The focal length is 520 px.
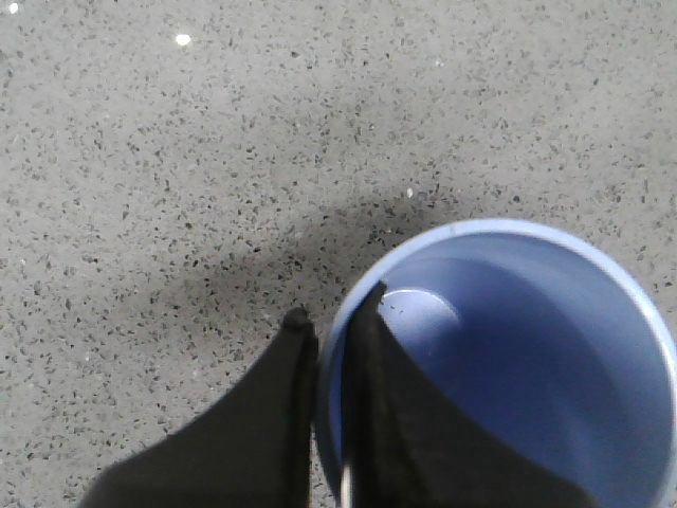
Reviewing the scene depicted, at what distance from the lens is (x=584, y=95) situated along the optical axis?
23.2 centimetres

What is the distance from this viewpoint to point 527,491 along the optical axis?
60 mm

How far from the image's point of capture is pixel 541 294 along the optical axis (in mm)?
145

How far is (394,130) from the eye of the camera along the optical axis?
227mm

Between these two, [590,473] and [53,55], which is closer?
[590,473]

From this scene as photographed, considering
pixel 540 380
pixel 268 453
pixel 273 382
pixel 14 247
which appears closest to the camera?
pixel 268 453

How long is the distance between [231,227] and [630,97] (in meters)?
0.18

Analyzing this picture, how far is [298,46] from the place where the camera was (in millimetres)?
232

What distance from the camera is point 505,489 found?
0.06 m

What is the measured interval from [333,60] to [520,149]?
9.1 cm

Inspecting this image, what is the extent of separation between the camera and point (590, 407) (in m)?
0.13

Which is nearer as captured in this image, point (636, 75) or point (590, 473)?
point (590, 473)

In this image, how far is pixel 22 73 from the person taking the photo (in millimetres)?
227

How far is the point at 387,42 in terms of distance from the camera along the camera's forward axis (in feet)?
0.77

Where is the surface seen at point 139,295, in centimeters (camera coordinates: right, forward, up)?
(-8.2, 21.4, -2.7)

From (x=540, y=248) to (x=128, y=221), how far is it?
0.543 ft

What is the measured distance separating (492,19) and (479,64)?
2.2 cm

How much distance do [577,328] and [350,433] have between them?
0.237ft

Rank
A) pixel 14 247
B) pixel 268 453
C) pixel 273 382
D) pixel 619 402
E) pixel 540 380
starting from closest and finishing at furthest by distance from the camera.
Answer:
1. pixel 268 453
2. pixel 273 382
3. pixel 619 402
4. pixel 540 380
5. pixel 14 247

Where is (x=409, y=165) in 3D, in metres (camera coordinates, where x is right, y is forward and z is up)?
(0.031, 0.225, 0.028)

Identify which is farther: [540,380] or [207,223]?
[207,223]

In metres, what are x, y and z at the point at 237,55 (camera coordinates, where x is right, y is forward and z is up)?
(-0.045, 0.231, 0.077)

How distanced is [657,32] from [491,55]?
0.08 m
